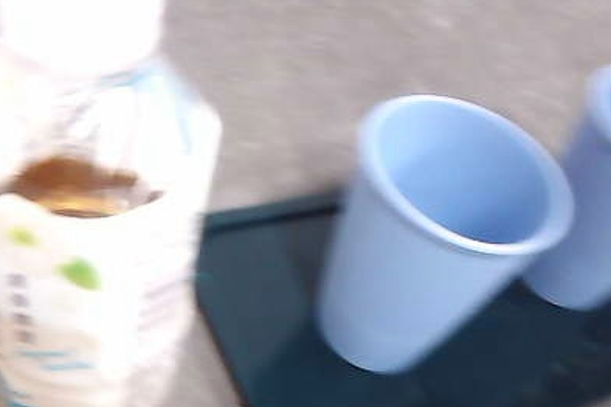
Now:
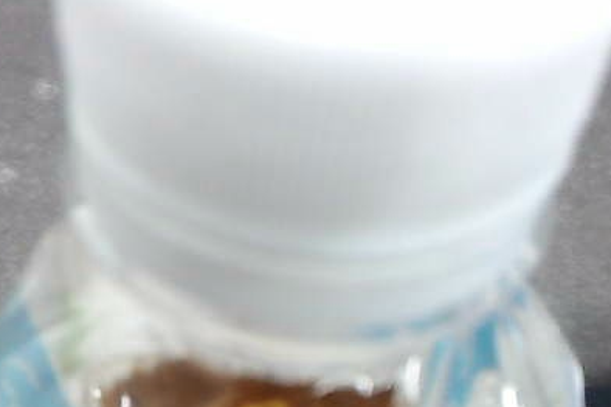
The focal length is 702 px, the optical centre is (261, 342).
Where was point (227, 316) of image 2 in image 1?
hidden
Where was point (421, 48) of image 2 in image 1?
out of view
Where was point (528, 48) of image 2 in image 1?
out of view
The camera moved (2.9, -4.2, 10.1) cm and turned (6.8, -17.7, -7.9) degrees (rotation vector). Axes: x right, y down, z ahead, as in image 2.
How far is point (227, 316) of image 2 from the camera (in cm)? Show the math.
In image 1: hidden, so can't triangulate
Depth by eye ≈ 30.3 cm
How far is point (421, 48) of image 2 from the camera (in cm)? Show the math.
In image 1: out of view, so can't triangulate
Depth by eye ≈ 37.0 cm
